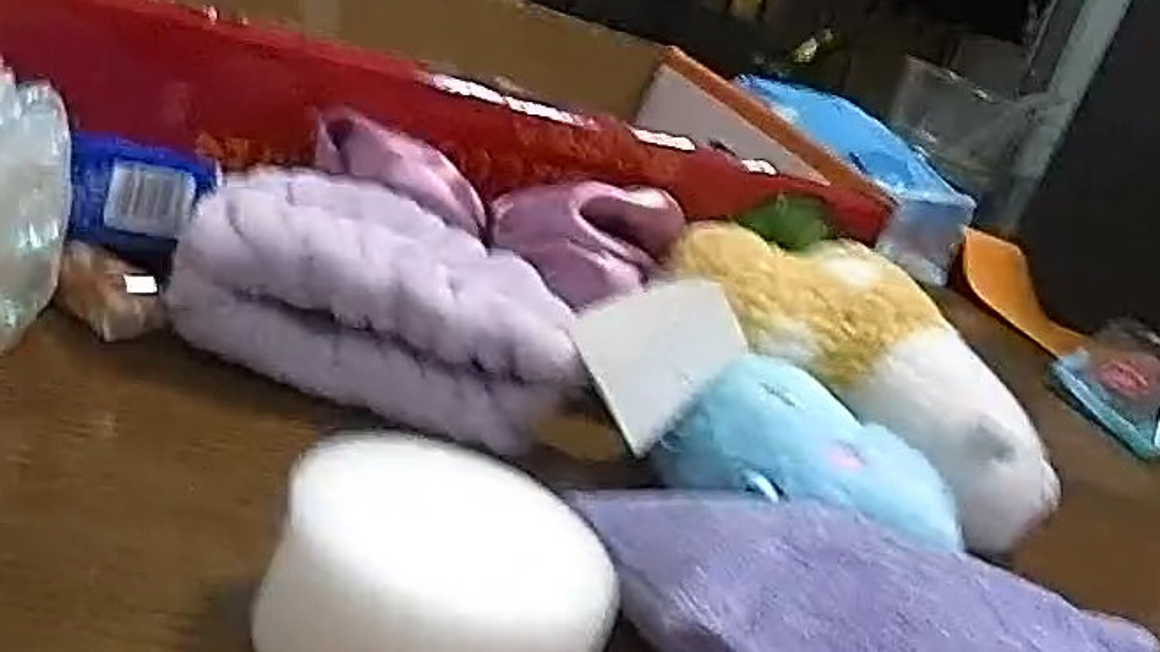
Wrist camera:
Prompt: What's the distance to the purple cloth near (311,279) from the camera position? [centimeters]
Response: 29.6 cm.

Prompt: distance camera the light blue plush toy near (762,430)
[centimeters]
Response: 30.6 cm.

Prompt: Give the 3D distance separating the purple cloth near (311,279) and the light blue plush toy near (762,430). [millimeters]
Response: 110 mm.

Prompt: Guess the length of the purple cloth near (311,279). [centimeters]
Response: 9.9 cm.

